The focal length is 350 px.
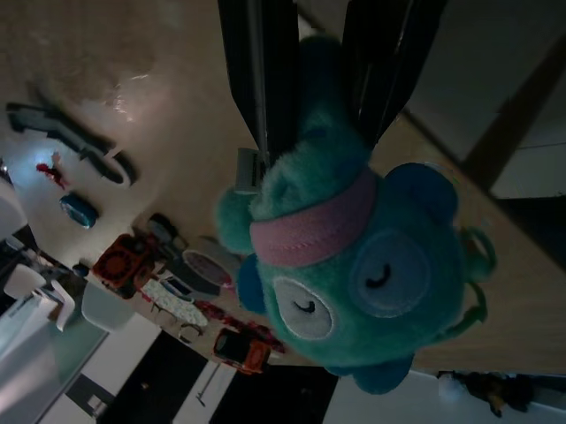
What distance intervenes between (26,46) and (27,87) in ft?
0.24

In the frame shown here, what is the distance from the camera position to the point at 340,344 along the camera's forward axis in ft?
0.29

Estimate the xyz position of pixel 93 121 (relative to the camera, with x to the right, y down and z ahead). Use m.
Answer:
(-0.206, -0.102, 0.378)

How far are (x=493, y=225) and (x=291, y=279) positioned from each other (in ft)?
0.70

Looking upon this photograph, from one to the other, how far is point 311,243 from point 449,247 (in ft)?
0.12

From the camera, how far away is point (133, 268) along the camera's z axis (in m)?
0.57

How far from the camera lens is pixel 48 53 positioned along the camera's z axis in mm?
320

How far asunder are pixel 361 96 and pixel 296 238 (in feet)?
0.10

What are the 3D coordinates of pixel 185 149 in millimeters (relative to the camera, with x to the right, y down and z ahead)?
(-95, -64, 340)

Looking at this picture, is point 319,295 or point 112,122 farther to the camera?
point 112,122

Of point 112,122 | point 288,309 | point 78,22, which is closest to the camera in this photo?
point 288,309

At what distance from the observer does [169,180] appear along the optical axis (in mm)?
402

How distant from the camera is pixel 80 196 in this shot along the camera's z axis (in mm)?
582

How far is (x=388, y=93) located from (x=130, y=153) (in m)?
0.38

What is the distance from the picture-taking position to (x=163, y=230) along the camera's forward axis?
1.631 feet

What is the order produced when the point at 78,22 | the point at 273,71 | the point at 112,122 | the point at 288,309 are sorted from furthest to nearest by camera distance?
the point at 112,122 > the point at 78,22 > the point at 288,309 > the point at 273,71

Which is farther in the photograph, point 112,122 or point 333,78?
point 112,122

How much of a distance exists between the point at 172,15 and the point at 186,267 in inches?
14.89

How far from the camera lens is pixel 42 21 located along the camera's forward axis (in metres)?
0.29

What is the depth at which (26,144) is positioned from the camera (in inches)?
20.12

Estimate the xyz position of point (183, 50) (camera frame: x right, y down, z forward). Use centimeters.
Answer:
(-7.0, -11.6, 24.7)

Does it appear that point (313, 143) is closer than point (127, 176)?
Yes

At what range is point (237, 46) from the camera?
6.7 cm
